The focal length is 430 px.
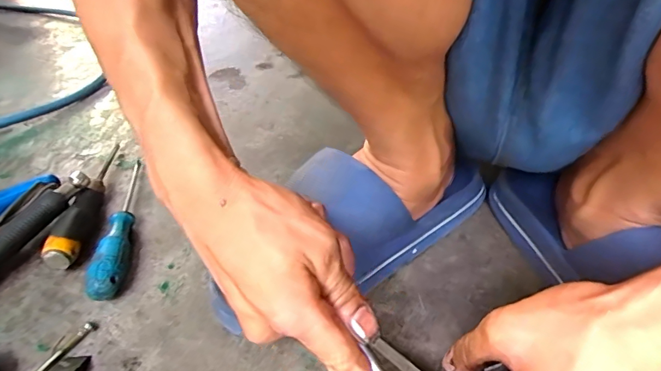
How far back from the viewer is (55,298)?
14.37 inches

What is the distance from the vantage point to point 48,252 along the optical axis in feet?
1.219

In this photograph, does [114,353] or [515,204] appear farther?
[515,204]

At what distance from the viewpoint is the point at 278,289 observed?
0.216 metres

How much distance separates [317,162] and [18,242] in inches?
10.91

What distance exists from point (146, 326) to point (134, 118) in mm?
181

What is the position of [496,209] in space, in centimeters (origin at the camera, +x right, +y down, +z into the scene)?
(16.0, 2.3, 41.7)

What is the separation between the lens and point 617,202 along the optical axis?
0.277 m

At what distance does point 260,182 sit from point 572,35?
178 millimetres

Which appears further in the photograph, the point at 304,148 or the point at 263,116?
the point at 263,116

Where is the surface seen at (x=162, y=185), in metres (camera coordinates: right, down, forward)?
(-0.094, 0.000, 0.242)

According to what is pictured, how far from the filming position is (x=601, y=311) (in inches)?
8.08

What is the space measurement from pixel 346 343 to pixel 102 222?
1.044ft

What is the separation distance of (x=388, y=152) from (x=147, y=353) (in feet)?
0.768

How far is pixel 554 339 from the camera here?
0.682 feet

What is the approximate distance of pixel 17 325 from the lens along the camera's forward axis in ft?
1.128

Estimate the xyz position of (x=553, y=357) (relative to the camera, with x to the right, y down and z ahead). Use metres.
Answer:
(0.105, 0.082, 0.205)

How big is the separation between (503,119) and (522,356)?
0.527ft

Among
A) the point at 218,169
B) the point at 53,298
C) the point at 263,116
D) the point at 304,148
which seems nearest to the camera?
the point at 218,169

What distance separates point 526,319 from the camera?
218mm

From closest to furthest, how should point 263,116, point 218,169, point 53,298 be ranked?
point 218,169 < point 53,298 < point 263,116

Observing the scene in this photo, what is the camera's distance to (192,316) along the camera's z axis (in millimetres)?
348

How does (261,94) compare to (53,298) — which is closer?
(53,298)
